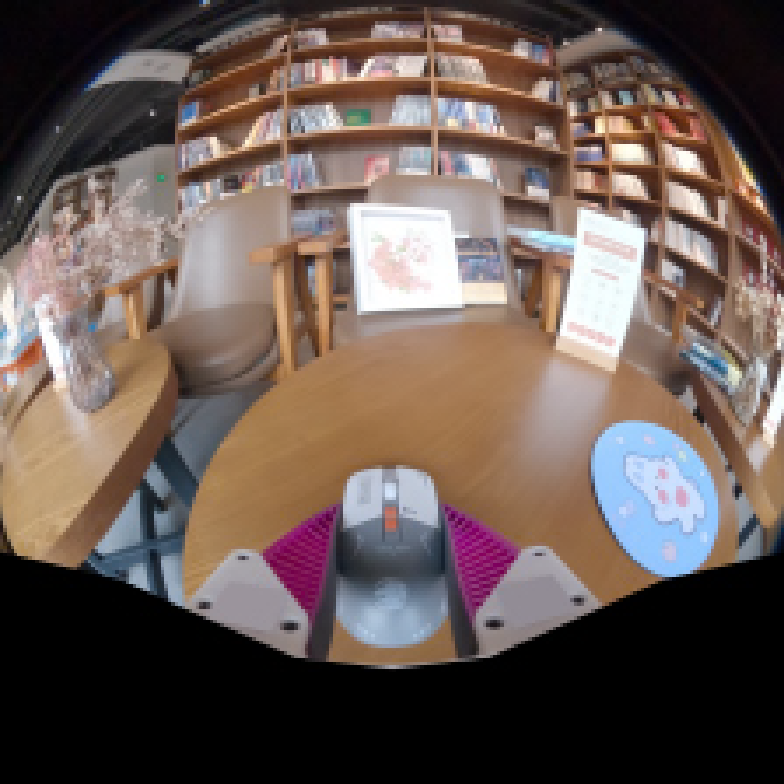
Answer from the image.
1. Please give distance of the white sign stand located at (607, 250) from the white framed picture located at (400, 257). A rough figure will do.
0.53 m
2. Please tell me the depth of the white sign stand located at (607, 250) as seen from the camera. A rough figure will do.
About 0.30 m.
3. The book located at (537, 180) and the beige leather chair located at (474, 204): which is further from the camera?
The book.
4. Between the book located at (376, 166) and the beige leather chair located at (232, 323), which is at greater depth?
I think the book.
